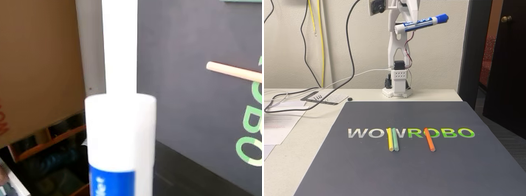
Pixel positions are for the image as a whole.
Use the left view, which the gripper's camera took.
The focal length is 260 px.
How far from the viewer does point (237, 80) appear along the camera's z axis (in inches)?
11.51

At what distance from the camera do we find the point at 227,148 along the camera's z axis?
0.332m

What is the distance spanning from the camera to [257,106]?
0.286m

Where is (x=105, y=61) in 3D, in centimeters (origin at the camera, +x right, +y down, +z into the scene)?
(-4.4, -6.4, 45.5)

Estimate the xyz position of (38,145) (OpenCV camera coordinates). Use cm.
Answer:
(-55.0, 28.5, 152.1)

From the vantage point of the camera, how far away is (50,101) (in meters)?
0.521

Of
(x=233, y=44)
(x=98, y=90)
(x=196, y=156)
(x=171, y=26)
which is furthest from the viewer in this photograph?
(x=98, y=90)

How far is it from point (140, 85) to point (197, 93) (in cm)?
10.4

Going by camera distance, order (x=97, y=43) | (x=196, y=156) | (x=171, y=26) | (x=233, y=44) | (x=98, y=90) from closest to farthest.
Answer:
(x=233, y=44) → (x=171, y=26) → (x=196, y=156) → (x=97, y=43) → (x=98, y=90)

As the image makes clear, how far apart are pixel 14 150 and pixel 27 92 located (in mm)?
1148

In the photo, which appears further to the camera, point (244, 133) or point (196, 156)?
point (196, 156)

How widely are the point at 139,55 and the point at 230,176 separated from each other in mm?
216

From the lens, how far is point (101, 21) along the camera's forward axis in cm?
44.4

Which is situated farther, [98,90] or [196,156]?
[98,90]

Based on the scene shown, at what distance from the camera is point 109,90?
1.562 ft

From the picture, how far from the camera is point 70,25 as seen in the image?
0.496 m

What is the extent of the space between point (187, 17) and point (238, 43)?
70 millimetres

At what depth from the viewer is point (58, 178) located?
2009 millimetres

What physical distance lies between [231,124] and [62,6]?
352 mm

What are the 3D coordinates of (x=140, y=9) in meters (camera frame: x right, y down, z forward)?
(0.013, -0.121, 0.360)

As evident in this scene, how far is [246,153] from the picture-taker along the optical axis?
0.314m

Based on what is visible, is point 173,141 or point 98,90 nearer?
point 173,141

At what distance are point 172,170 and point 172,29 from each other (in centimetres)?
136.4
